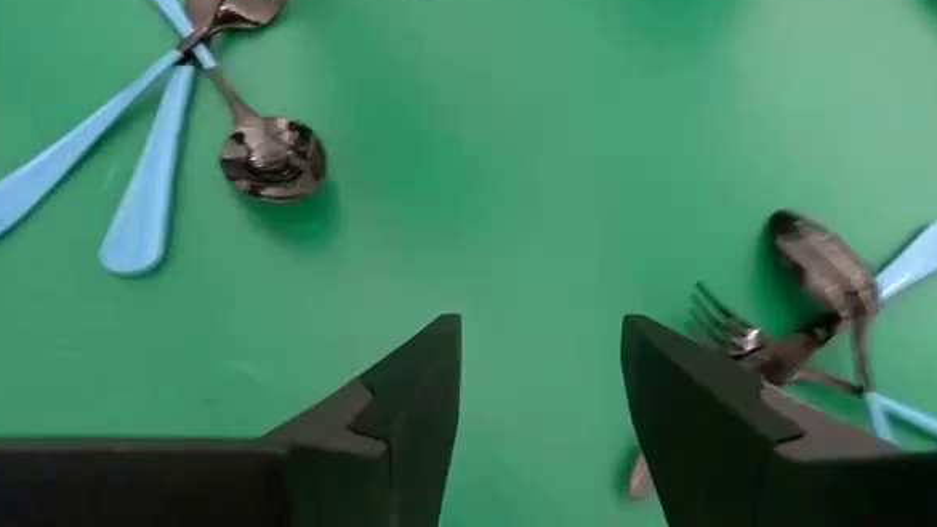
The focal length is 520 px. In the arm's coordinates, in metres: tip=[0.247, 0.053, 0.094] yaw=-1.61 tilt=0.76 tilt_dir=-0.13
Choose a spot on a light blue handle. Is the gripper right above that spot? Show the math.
Light blue handle: at (8, 199)
Going straight down, the gripper lands at: (496, 388)
Offset right in the picture ≈ -0.195 m
Offset up in the picture ≈ 0.068 m
Picture right, in the arm's axes = (cos(yaw), sin(yaw)) = (cos(-1.61), sin(-1.61)) = (-0.039, -0.999)
Picture up, in the arm's axes = (-sin(yaw), cos(yaw)) = (0.999, -0.039)
Move = offset right × picture right + offset up × picture up = -0.195 × (-0.039, -0.999) + 0.068 × (0.999, -0.039) = (0.076, 0.192) m
Goal = tip + move = (0.247, 0.053) + (0.076, 0.192) = (0.323, 0.245) m
Length of the move = √(0.076² + 0.192²) = 0.206 m
Lined up (within 0.02 m)? 0.206 ≥ 0.02, so no
